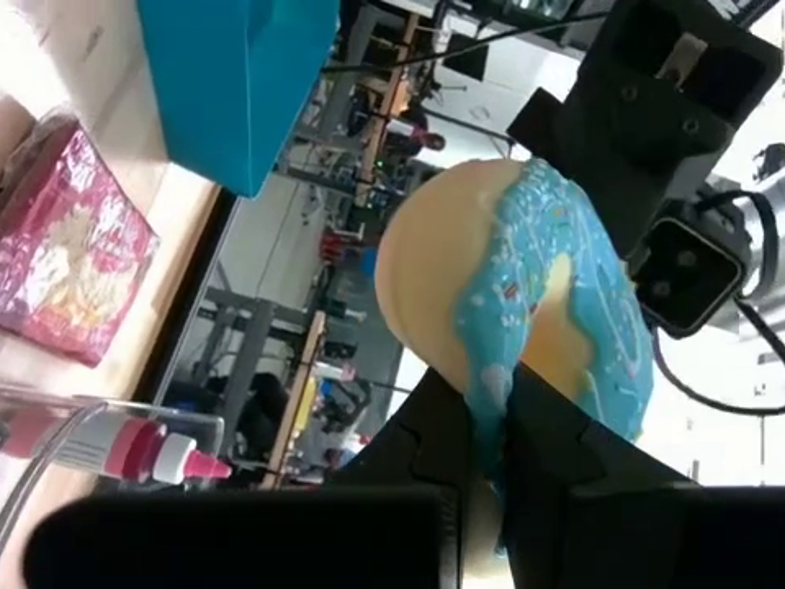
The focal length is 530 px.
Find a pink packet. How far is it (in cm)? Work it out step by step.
Pixel: (49, 246)
Edges: (20, 336), (115, 179)
Apparent span = √((115 − 20)² + (336 − 179)²) = 184 px
True span ≈ 9.6 cm
Depth = focal length × true span / apparent span = 530 × 9.6 / 184 = 27.7 cm
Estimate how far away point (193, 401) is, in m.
2.680
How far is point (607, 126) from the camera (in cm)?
19.1
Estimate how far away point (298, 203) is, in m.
5.033
